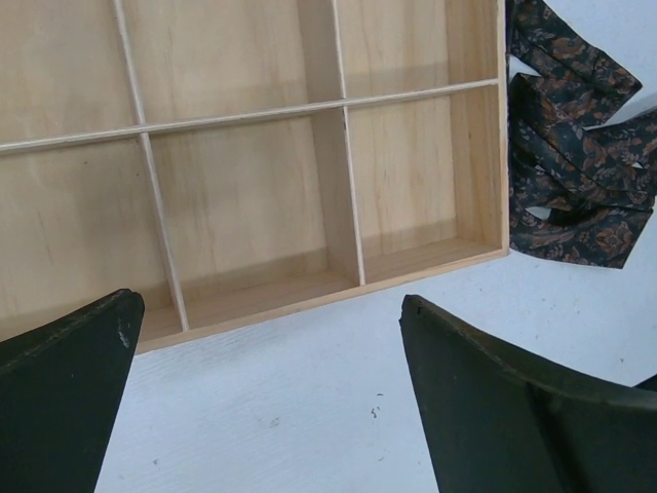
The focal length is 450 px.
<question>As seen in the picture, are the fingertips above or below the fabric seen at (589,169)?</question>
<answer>below</answer>
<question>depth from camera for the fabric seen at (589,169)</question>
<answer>approx. 12.2 inches</answer>
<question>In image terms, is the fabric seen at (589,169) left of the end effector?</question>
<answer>no</answer>
